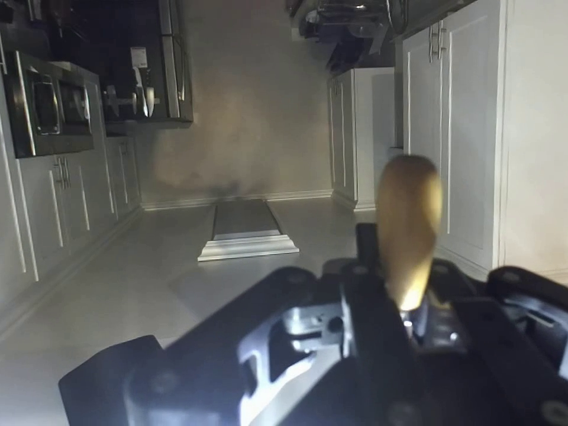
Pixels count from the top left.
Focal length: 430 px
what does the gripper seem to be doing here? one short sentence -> it seems to be holding a wooden-looking handle in a room with white cabinets.
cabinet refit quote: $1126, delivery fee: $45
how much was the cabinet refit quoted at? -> $1126
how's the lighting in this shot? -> dim and uneven
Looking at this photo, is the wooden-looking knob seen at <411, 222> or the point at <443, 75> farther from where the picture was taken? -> point at <443, 75>
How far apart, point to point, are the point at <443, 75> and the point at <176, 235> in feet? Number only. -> 5.9
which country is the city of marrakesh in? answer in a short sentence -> marrakesh is in morocco.
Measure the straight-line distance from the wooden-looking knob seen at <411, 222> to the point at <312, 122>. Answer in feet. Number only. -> 12.6
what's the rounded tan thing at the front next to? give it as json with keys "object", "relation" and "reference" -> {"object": "rounded tan thing", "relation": "next to", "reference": "black gripper parts"}
